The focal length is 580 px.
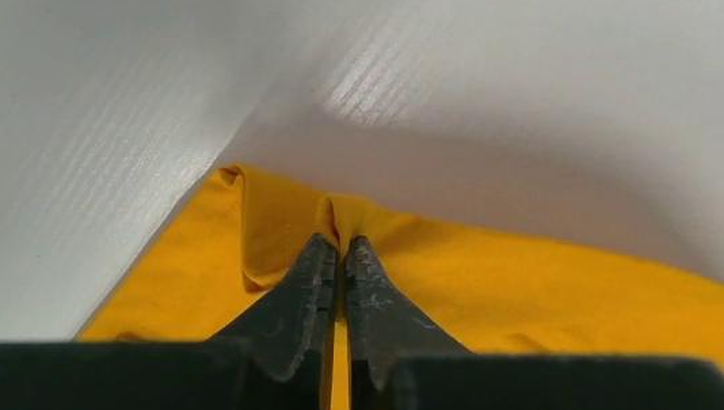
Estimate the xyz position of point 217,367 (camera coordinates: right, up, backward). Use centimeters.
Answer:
(-0.9, -1.0, -3.7)

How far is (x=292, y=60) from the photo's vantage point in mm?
184

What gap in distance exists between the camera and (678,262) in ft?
0.800

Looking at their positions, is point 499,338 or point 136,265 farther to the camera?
point 499,338

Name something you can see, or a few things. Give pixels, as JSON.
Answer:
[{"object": "cloth", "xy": [347, 216]}]

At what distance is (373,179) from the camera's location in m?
0.205

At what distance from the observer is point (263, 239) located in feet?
0.648

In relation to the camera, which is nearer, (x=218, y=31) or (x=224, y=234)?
(x=218, y=31)

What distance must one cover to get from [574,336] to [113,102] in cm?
19.1

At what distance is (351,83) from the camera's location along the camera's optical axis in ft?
0.623

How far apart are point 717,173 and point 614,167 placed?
4.5cm

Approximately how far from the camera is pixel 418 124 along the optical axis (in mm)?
199

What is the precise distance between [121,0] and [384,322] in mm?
134

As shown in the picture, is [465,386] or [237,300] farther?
[237,300]

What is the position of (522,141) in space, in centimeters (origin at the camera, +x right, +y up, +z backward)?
(5.7, 2.3, -20.9)

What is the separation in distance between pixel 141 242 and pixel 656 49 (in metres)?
0.192

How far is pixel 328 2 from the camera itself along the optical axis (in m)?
0.178

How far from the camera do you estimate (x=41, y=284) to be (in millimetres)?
200
